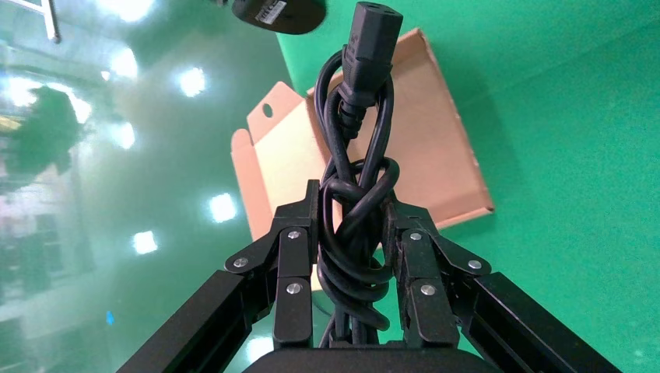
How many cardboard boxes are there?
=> One
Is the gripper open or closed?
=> Mostly closed, around an object
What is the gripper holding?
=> It is holding a bundled black power cord.
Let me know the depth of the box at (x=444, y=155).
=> Approx. 0.436 m
